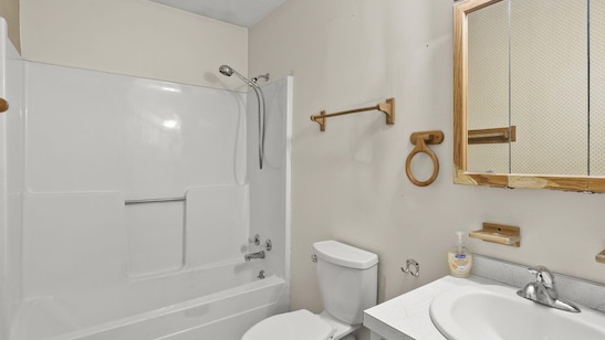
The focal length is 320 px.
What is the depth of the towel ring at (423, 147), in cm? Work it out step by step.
Endpoints: (427, 130), (418, 186)
Physical size ≈ 24.5 cm
Size in the image = sqrt((427 - 418)^2 + (186 - 130)^2) = 57 px
Depth = focal length * physical size / size in the image = 320 * 24.5 / 57 = 137.5 cm
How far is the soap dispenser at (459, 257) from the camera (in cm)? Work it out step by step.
Endpoints: (460, 230), (459, 277)
Physical size ≈ 18.0 cm
Size in the image = sqrt((460 - 459)^2 + (277 - 230)^2) = 47 px
Depth = focal length * physical size / size in the image = 320 * 18.0 / 47 = 122.6 cm
